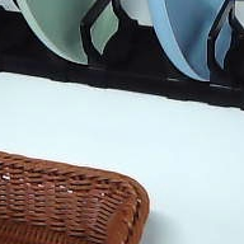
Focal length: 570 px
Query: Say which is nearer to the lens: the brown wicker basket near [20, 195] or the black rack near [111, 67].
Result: the brown wicker basket
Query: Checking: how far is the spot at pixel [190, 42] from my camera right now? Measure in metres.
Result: 0.615 metres
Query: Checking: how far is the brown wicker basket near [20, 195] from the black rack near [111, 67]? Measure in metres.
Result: 0.230 metres
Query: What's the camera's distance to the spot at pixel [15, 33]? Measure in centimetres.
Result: 72.8 centimetres
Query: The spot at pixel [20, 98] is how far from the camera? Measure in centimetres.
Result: 65.8 centimetres
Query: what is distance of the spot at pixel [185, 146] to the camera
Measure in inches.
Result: 22.8 inches
